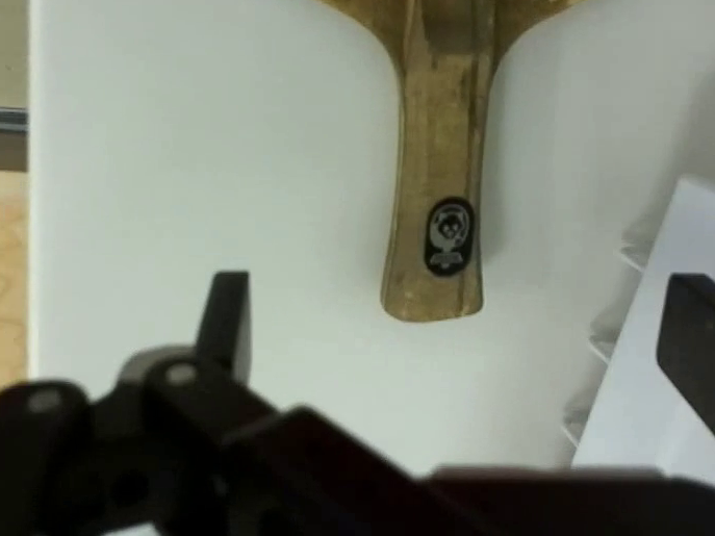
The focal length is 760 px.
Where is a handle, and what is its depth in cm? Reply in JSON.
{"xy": [432, 269], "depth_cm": 23.4}
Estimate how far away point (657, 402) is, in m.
0.251
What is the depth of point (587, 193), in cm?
26.4
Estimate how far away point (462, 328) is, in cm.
27.2
